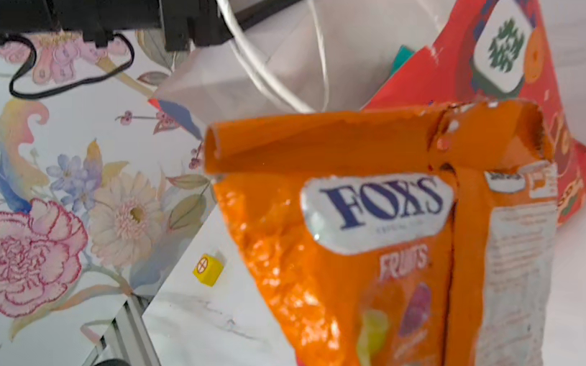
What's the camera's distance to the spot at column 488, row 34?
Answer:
0.215 meters
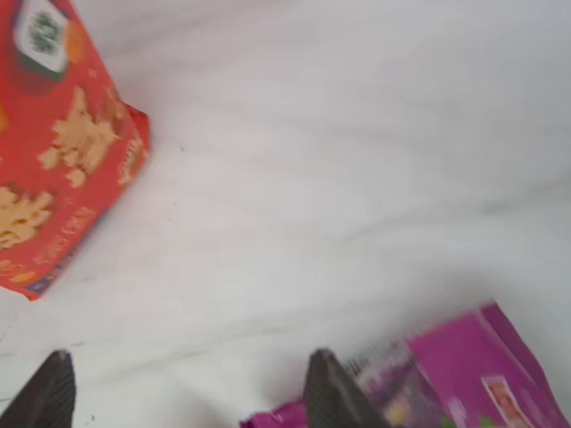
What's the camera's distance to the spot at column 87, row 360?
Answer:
0.364 meters
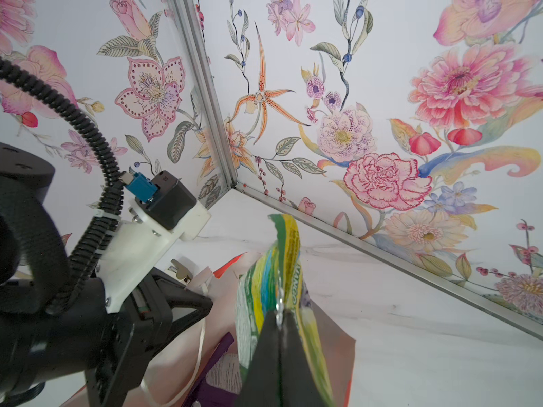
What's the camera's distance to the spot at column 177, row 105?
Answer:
0.543 meters
